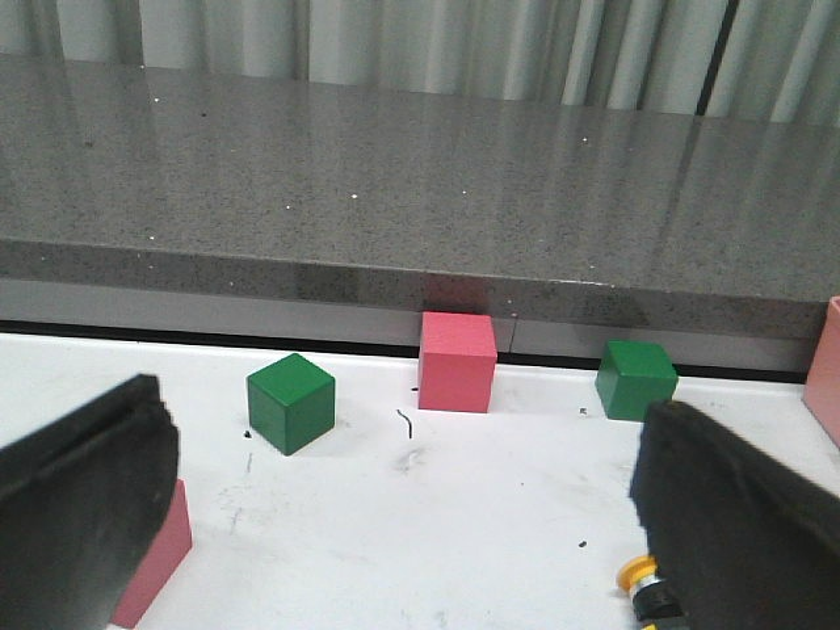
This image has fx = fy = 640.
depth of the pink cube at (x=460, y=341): 521 millimetres
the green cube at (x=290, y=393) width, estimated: 74 millimetres
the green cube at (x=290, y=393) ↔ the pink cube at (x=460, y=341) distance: 141 millimetres
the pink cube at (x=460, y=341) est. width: 58 millimetres
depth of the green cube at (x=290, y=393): 468 millimetres
